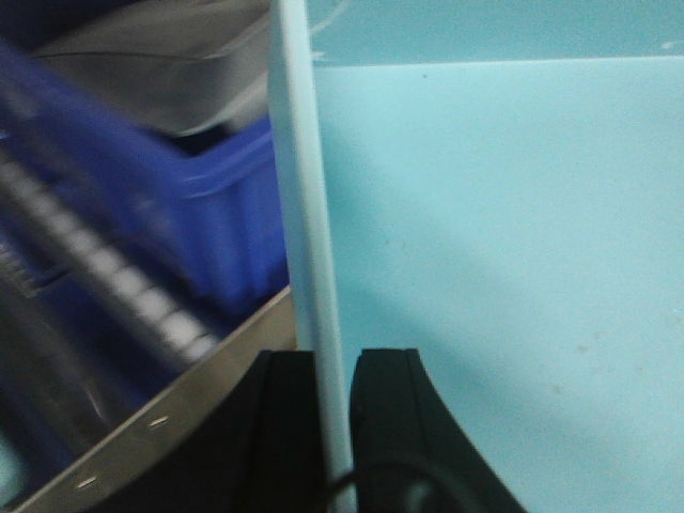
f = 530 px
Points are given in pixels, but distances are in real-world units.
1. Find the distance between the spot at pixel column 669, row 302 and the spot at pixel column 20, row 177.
61.8 centimetres
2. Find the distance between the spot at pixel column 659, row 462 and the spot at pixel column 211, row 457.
18.1 centimetres
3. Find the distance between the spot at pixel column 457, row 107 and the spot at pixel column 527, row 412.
11.2 centimetres
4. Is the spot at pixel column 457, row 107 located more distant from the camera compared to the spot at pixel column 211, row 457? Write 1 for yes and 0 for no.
1
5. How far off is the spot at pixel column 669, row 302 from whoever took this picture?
19.8 centimetres
